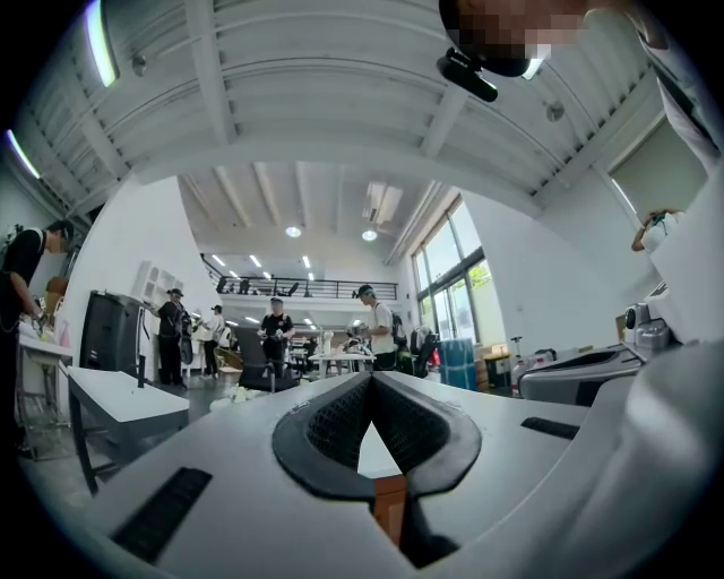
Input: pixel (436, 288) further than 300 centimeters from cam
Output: Yes
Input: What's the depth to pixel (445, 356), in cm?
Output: Its depth is about 250.3 centimeters.
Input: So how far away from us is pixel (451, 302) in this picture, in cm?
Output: Close to 423.4 centimeters.
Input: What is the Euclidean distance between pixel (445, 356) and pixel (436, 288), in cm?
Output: Best guess: 268.5 centimeters.
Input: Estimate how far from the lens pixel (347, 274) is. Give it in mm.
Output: Around 6734 millimeters.
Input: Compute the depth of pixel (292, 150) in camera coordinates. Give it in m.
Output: 1.147 meters, roughly.
